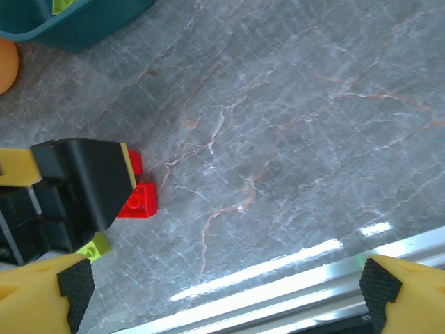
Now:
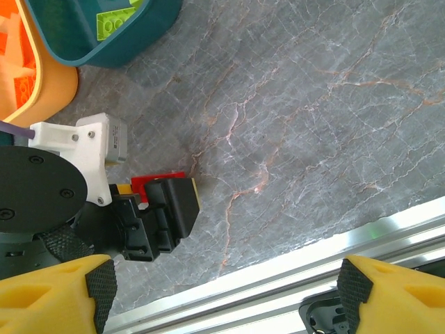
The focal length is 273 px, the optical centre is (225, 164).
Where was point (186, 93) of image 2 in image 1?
[162, 90]
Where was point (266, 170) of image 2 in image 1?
[253, 186]
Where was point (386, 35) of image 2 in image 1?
[396, 44]
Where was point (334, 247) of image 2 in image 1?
[326, 274]
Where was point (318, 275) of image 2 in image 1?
[306, 305]
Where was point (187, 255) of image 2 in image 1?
[153, 280]
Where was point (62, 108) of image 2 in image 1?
[1, 94]
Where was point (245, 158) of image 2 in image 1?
[229, 171]
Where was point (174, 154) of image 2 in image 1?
[143, 160]
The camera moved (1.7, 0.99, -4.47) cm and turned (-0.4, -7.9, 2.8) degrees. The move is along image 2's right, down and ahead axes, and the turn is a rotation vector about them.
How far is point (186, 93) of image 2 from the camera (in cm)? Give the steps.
Same point in image 1: (162, 90)
Lens distortion: small
Corrected for the turn = (162, 90) rotated by (0.4, 7.9, -2.8) degrees = (197, 92)
Disparity in x = 197 − 186 = 11 px
Pixels from centre = 197 − 225 = -28 px
Depth = (focal length × move right − pixels from centre × move ahead) ÷ disparity = (273 × 1.7 − (-28) × (-4.47)) ÷ 11 = (464.1 − 125.16) ÷ 11 = 338.94 ÷ 11 = 30.8 cm
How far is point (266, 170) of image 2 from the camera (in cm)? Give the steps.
Same point in image 1: (253, 186)
Lens distortion: small
Corrected for the turn = (253, 186) rotated by (0.4, 7.9, -2.8) degrees = (293, 182)
Disparity in x = 293 − 266 = 27 px
Pixels from centre = 293 − 225 = 68 px
Depth = (focal length × move right − pixels from centre × move ahead) ÷ disparity = (273 × 1.7 − 68 × (-4.47)) ÷ 27 = (464.1 − (-303.96)) ÷ 27 = 768.06 ÷ 27 = 28.4 cm
